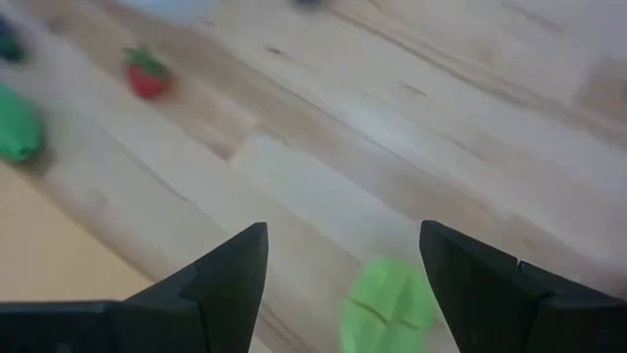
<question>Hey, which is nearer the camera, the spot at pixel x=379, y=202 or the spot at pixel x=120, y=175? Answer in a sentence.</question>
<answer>The nearer one is the spot at pixel x=379, y=202.</answer>
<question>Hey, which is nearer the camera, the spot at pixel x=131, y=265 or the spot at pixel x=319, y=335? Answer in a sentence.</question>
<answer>The nearer one is the spot at pixel x=319, y=335.</answer>
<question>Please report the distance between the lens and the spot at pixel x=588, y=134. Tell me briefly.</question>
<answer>Somewhere near 21.5 centimetres.</answer>
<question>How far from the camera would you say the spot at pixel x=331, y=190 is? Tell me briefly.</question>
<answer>23.9 centimetres.</answer>
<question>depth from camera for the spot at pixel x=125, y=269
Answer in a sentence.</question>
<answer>I'd say 24.3 centimetres.</answer>
